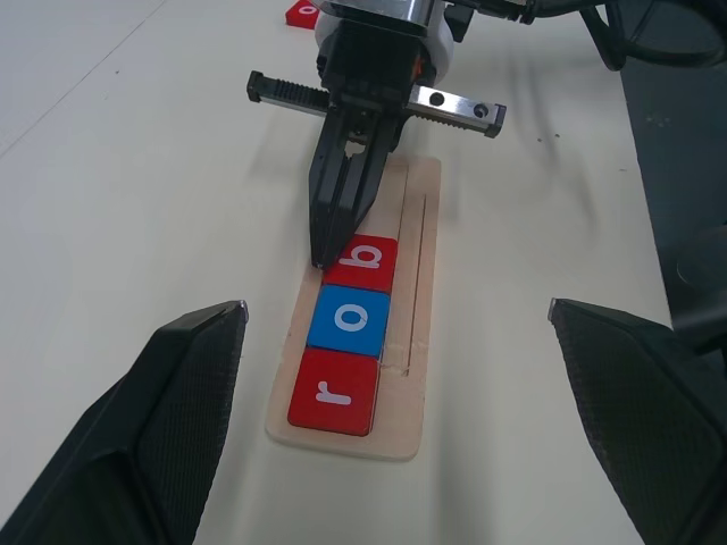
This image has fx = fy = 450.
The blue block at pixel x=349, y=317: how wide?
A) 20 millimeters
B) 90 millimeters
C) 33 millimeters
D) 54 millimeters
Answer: C
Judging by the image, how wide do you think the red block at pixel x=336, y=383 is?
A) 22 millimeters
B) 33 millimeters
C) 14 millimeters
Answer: B
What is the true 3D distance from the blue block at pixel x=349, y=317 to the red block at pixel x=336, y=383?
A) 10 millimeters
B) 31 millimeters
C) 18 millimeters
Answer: B
